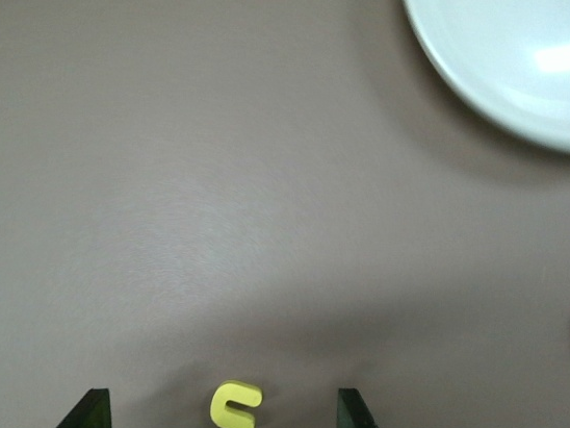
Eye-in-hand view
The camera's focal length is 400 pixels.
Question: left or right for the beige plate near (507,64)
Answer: right

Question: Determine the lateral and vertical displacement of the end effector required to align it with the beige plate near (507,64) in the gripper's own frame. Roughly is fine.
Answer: right: 15cm and up: 16cm

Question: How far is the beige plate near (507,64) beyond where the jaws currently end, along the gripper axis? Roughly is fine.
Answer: ~7cm

